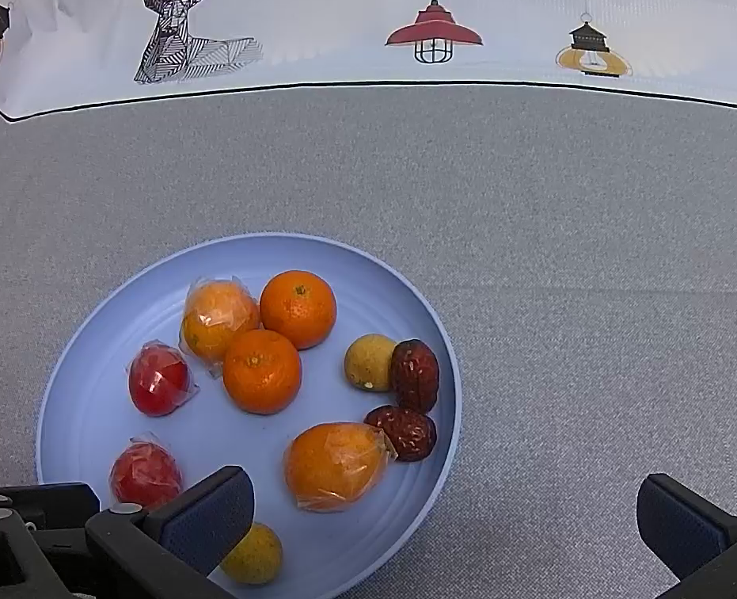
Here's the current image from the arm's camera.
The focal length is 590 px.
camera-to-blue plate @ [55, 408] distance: 26 centimeters
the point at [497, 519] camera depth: 23 centimeters
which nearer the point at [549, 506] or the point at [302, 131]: the point at [549, 506]
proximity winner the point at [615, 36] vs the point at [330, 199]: the point at [330, 199]
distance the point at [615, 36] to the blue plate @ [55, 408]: 51 centimeters
